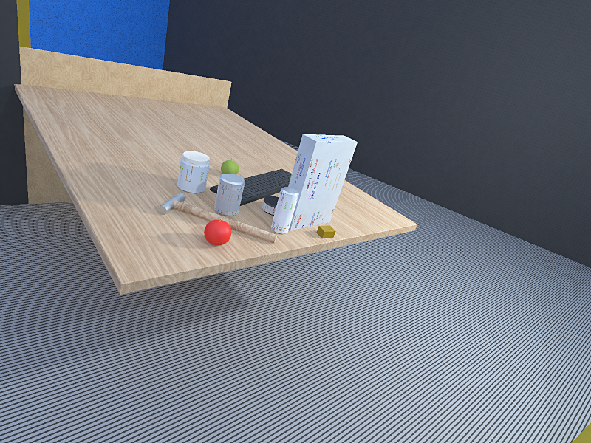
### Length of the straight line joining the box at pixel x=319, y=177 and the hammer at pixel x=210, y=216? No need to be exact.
Best guess: 0.3 metres.

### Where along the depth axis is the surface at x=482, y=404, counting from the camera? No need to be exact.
That's 1.6 metres.

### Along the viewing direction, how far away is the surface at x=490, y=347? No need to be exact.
I'd say 1.9 metres.

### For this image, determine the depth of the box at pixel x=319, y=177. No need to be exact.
Maybe 1.1 metres.

